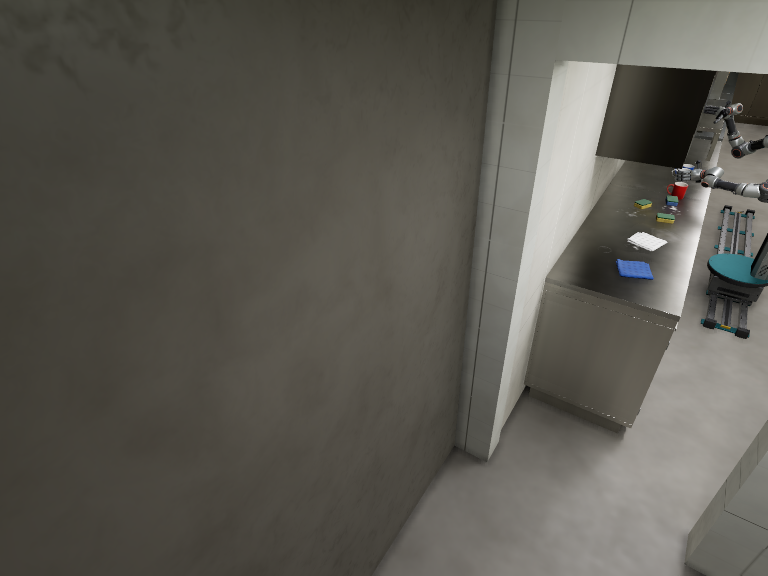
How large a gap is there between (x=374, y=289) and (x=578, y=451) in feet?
6.280

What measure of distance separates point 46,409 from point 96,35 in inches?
19.19

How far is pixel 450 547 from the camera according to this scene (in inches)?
84.62

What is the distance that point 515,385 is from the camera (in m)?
2.632

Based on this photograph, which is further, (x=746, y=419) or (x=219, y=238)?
(x=746, y=419)

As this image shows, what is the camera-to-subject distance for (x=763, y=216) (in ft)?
15.657

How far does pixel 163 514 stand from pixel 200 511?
10.0cm

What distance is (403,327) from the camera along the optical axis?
60.06 inches

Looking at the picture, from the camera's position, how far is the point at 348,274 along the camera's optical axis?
45.24 inches

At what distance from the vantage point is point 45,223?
0.556 meters

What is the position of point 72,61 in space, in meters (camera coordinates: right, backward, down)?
(-0.360, -0.528, -0.262)

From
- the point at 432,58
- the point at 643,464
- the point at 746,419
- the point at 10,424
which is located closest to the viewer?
the point at 10,424

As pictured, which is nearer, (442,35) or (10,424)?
(10,424)

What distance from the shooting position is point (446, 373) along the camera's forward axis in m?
2.071

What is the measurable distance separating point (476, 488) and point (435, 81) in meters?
2.010

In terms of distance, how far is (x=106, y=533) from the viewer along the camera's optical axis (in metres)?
0.771

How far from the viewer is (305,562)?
1.447 meters

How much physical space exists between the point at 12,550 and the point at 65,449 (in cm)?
15.0

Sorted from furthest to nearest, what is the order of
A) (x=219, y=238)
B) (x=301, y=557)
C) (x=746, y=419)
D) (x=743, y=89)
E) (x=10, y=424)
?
(x=743, y=89) → (x=746, y=419) → (x=301, y=557) → (x=219, y=238) → (x=10, y=424)

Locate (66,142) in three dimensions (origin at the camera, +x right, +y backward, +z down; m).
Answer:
(-0.381, -0.548, -0.174)

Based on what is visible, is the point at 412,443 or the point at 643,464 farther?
the point at 643,464

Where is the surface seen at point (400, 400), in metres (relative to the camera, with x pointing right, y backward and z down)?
(0.061, -1.703, 0.419)

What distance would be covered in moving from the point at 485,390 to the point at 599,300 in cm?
72.4
